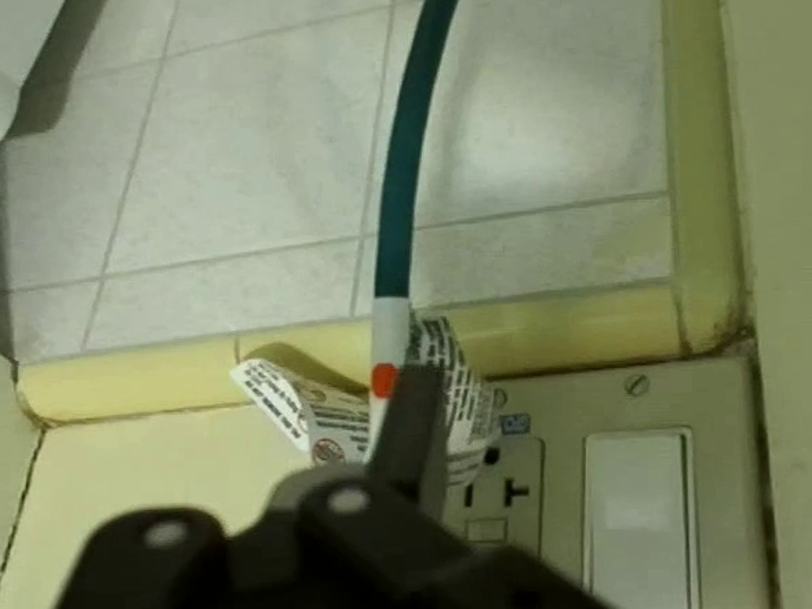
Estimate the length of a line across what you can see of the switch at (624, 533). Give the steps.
Actual size: about 3.1 cm
Edge pixels: (585, 535), (695, 531)
Size in the image = sqrt((695 - 585)^2 + (535 - 531)^2) = 110 px
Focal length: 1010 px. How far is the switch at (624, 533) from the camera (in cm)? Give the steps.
Depth = focal length * actual size / size in the image = 1010 * 3.1 / 110 = 28.5 cm
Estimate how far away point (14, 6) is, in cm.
40.1
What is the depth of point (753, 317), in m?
0.305
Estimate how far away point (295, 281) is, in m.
0.353
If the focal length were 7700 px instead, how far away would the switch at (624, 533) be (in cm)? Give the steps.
Depth = focal length * actual size / size in the image = 7700 * 3.1 / 110 = 217.0 cm
